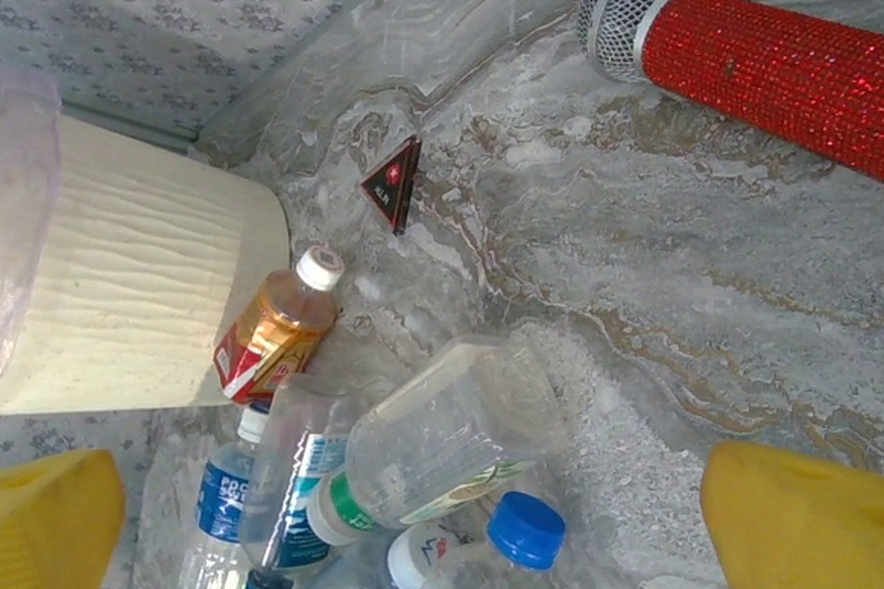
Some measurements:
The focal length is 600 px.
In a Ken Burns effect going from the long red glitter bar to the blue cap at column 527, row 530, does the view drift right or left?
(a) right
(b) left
b
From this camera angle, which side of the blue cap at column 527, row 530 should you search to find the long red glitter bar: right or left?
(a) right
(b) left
a
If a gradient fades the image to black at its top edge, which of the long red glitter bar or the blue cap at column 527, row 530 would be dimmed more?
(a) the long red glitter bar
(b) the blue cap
a
